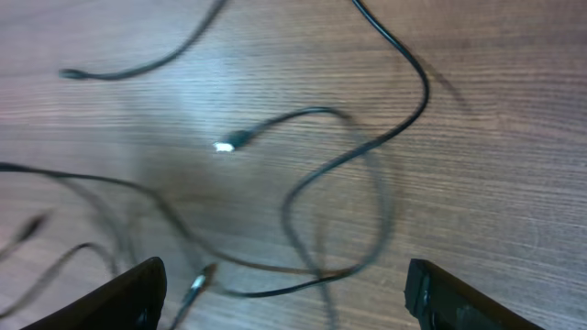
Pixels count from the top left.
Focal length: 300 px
what is distance of the spot at pixel (374, 223) to the camera
No need to be exact.
Answer:
~7 inches.
Determine whether the spot at pixel (315, 135) is positioned farther from the camera than the spot at pixel (127, 277). Write 1 for yes and 0 for no.
Answer:
1
distance from camera to the spot at pixel (249, 43)? No need to be exact.
Answer:
~8 inches.
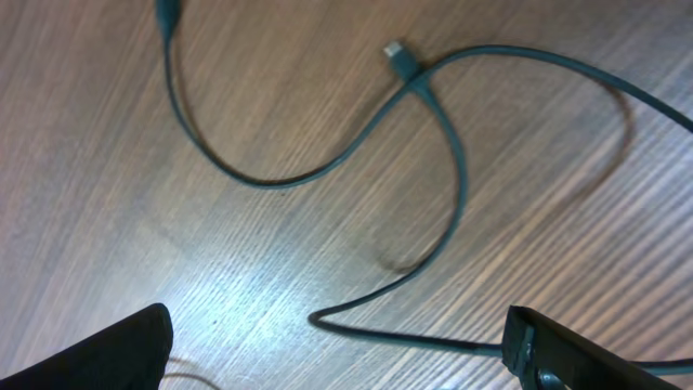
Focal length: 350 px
what is distance of the spot at pixel (416, 286) to the camera
No need to be exact.
Answer:
~9 inches.
Determine whether the spot at pixel (563, 341) is positioned farther from the camera than the spot at pixel (344, 241). Write 1 for yes and 0 for no.
Answer:
0
distance from camera to the spot at pixel (172, 17)? No need to be exact.
Answer:
~9 inches.
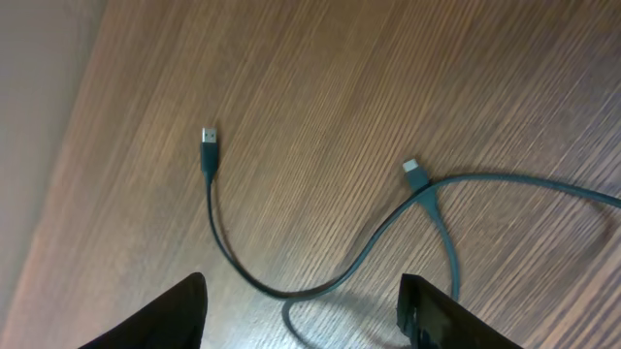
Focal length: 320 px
what is distance of the spot at pixel (506, 157) to the camera
No need to be exact.
Answer:
~7 inches.
Determine whether the spot at pixel (138, 198) is positioned farther from the camera than the spot at pixel (360, 96). Write 1 for yes and 0 for no.
Answer:
1
distance from camera to the spot at pixel (22, 85)? No need to be exact.
Answer:
~14 inches.
